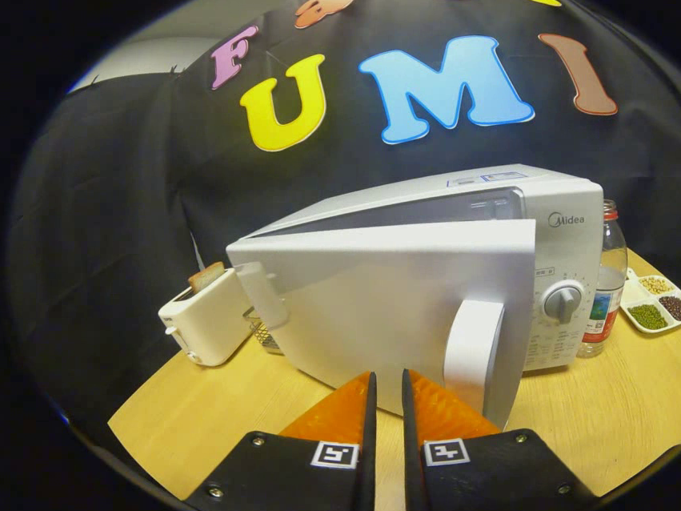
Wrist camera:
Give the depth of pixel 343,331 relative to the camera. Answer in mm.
194 millimetres.
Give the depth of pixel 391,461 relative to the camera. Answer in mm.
178 millimetres.
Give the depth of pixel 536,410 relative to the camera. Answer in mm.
162 millimetres.
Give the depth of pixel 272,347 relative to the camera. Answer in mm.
450 millimetres.
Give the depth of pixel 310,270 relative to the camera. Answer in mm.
183 millimetres.
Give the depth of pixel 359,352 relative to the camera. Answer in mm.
194 millimetres.
